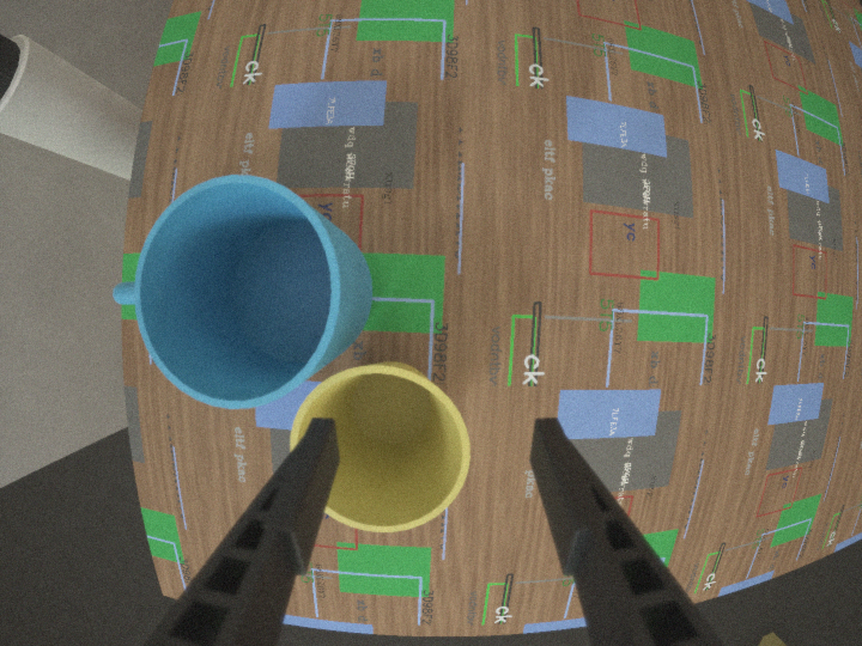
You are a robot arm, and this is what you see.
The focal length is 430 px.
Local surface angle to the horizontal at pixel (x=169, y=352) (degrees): 90
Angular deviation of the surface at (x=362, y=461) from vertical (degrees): 8
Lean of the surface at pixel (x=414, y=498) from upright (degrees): 8
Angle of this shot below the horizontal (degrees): 86
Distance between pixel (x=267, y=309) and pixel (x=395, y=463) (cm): 11
